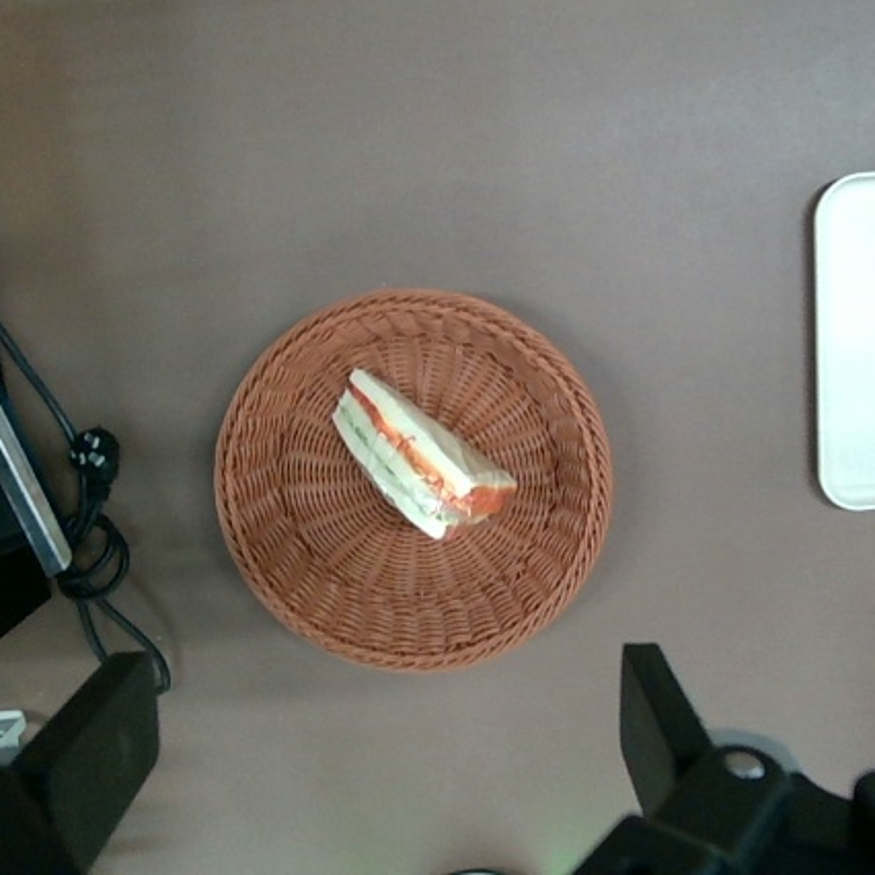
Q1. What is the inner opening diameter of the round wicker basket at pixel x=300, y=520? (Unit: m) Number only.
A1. 0.272

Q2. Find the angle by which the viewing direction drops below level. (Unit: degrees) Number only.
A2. 76

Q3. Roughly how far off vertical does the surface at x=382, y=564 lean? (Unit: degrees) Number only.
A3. 88

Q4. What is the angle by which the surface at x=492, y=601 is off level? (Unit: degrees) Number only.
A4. 46

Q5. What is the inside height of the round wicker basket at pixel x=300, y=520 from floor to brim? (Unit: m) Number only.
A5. 0.044

